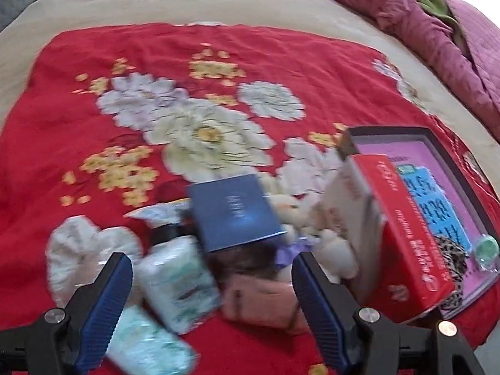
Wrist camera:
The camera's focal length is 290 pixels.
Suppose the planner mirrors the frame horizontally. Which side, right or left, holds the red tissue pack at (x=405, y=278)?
left

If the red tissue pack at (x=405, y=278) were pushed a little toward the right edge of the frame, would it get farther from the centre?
yes

